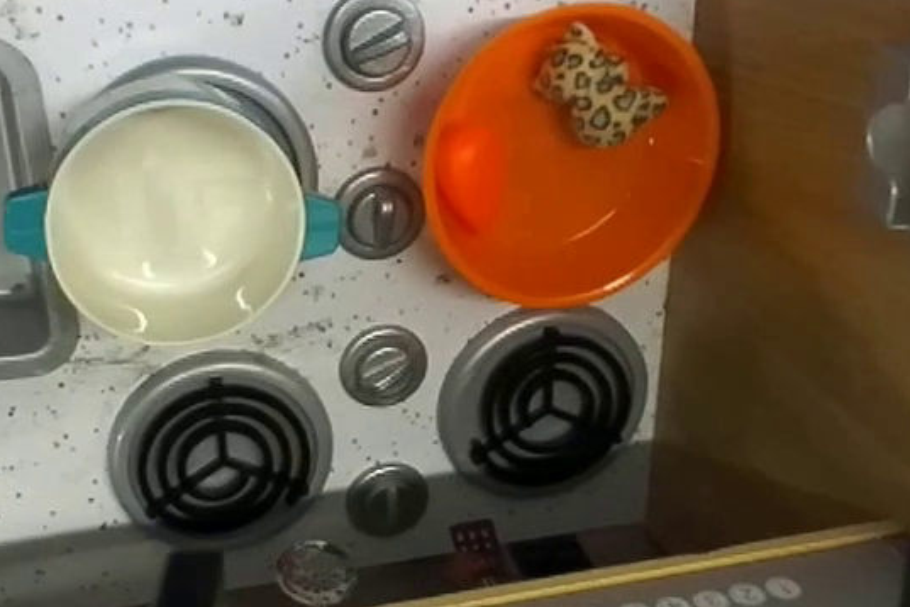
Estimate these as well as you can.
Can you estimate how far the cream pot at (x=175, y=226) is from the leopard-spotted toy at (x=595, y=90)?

23.2 cm.

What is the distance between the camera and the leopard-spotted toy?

65.5 cm.

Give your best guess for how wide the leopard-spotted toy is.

4.2 cm.

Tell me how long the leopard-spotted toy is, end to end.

6.6 cm.

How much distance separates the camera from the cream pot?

64.7 cm.

